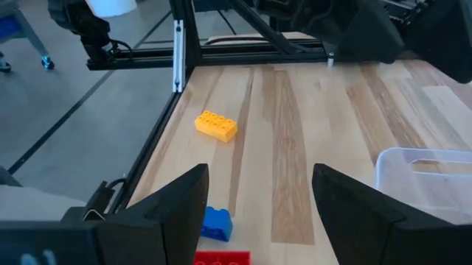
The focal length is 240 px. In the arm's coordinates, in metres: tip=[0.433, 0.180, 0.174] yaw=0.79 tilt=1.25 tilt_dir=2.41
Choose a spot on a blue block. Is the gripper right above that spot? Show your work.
Blue block: pixel (217, 228)
Spot straight below the gripper: below the picture
Gap right in the picture ~ -0.052 m
Gap up in the picture ~ 0.054 m
Picture right, in the arm's axes = (cos(yaw), sin(yaw)) = (cos(0.79), sin(0.79)) = (0.704, 0.710)
Picture up, in the arm's axes = (-sin(yaw), cos(yaw)) = (-0.710, 0.704)
Move = gap right * picture right + gap up * picture up = -0.052 * (0.704, 0.710) + 0.054 * (-0.710, 0.704) = (-0.075, 0.001) m
Goal = tip + move = (0.433, 0.180) + (-0.075, 0.001) = (0.358, 0.181) m
Distance to move = sqrt((-0.075)**2 + 0.001**2) = 0.075 m
Lined up (within 0.02 m)? 0.075 >= 0.02, so no
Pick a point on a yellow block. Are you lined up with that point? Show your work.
Yellow block: pixel (217, 126)
Spot straight below the gripper: below the picture
Gap right in the picture ~ -0.064 m
Gap up in the picture ~ 0.222 m
Picture right, in the arm's axes = (cos(yaw), sin(yaw)) = (cos(0.79), sin(0.79)) = (0.704, 0.710)
Picture up, in the arm's axes = (-sin(yaw), cos(yaw)) = (-0.710, 0.704)
Move = gap right * picture right + gap up * picture up = -0.064 * (0.704, 0.710) + 0.222 * (-0.710, 0.704) = (-0.203, 0.111) m
Goal = tip + move = (0.433, 0.180) + (-0.203, 0.111) = (0.230, 0.291) m
Distance to move = sqrt((-0.203)**2 + 0.111**2) = 0.231 m
Lined up (within 0.02 m)? 0.231 >= 0.02, so no
